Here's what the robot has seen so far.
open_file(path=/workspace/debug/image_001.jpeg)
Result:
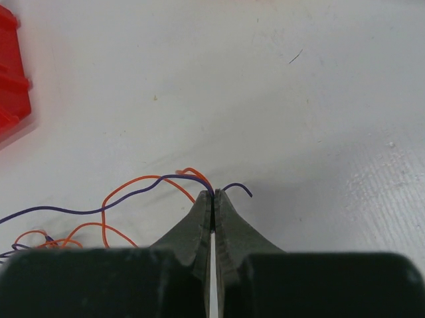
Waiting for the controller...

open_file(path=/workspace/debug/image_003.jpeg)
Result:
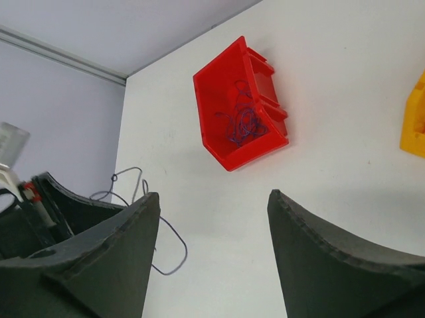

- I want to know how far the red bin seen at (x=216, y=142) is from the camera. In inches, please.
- 18.8 inches
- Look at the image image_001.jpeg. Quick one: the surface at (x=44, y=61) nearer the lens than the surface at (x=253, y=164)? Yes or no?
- No
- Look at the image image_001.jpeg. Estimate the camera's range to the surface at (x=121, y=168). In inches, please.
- 10.4 inches
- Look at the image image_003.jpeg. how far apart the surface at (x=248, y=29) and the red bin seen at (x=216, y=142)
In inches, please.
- 9.7 inches
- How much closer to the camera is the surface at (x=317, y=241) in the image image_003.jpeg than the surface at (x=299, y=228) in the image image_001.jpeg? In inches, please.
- 4.5 inches
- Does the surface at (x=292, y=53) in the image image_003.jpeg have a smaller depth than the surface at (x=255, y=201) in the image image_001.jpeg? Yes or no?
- No
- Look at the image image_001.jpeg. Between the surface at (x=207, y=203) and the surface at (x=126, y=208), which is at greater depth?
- The surface at (x=126, y=208)
